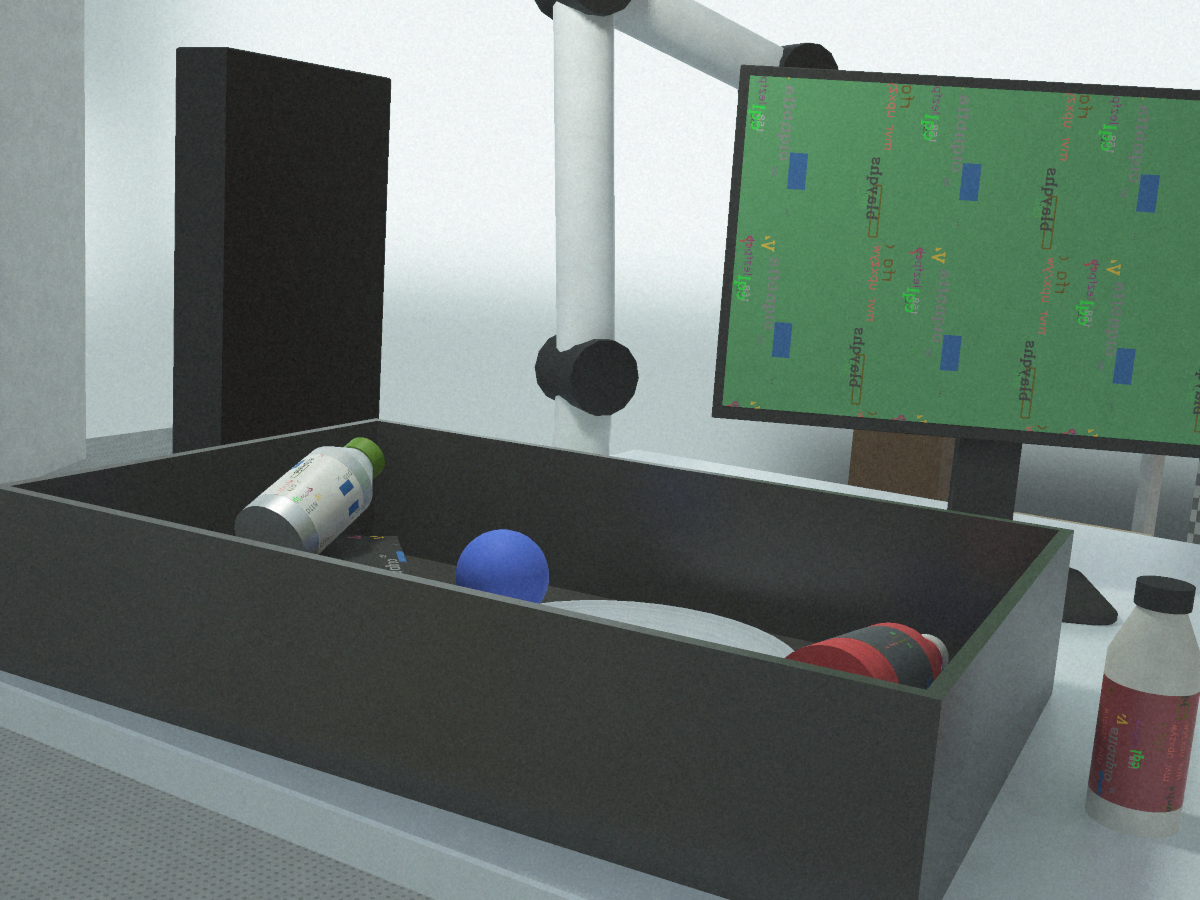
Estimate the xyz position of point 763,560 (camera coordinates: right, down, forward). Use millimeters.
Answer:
(126, 85, 1010)

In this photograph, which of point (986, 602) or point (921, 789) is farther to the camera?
point (986, 602)

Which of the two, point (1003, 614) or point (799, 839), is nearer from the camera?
point (799, 839)

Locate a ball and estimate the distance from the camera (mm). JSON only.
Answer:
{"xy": [504, 566], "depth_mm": 905}

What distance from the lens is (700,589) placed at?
103.9 centimetres

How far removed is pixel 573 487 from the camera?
1080mm

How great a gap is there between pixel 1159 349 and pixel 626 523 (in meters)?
0.493

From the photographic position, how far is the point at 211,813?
2.530m

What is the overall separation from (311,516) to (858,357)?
55.4 cm

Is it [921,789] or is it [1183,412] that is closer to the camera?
[921,789]

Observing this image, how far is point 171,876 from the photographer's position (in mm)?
2289

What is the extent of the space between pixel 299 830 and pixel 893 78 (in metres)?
0.792

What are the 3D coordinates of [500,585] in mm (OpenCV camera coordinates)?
(-69, 94, 903)

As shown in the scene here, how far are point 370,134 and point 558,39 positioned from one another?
1858 mm

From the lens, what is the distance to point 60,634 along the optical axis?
810 mm

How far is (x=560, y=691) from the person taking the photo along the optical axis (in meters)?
0.646

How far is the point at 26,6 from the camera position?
4878 millimetres

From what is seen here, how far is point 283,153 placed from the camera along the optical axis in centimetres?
287.9
